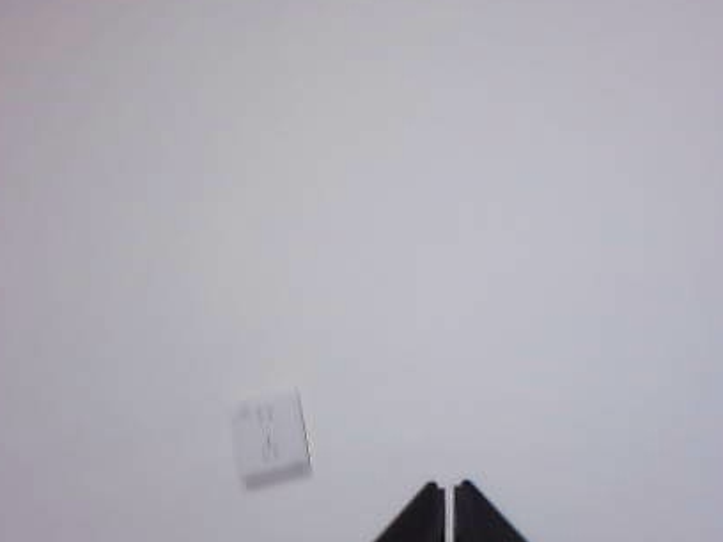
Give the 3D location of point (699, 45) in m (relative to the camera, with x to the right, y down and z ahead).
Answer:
(0.335, -0.225, 0.781)

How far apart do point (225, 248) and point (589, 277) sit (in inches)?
16.85

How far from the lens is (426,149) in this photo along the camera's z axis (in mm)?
881

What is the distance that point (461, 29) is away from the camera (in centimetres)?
89.0

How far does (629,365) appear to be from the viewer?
0.754 m

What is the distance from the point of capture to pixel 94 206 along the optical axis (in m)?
1.059

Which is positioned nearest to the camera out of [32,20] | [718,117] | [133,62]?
[718,117]

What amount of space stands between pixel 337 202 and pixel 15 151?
0.481m

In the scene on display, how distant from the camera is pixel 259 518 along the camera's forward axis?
888mm

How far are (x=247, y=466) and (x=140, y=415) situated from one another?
0.159 metres

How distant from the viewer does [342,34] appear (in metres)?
0.953

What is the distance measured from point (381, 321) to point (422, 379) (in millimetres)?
79

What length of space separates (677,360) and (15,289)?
0.827 m

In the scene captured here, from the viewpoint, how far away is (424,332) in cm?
84.6

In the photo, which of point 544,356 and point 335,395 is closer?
point 544,356

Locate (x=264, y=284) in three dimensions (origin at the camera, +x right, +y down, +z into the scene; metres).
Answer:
(-0.110, 0.016, 0.937)

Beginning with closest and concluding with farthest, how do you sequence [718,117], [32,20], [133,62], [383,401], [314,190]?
[718,117] < [383,401] < [314,190] < [133,62] < [32,20]

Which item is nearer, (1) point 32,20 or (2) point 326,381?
(2) point 326,381

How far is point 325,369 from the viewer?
886 millimetres

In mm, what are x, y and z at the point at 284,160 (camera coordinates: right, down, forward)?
(-88, -128, 955)

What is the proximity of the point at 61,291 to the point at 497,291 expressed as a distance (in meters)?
0.569

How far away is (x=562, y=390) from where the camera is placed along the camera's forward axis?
775 millimetres

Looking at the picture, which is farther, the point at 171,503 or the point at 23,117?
the point at 23,117
